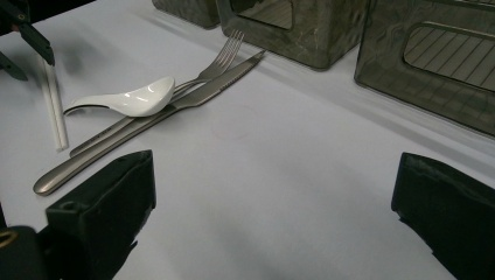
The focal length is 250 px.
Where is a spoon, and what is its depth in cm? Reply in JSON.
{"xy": [141, 102], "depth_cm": 21.3}
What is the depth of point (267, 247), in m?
0.14
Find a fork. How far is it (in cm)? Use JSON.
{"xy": [215, 69], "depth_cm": 26.1}
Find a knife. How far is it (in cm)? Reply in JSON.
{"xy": [51, 180], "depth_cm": 19.1}
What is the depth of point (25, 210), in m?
0.18
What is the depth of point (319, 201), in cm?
15.4
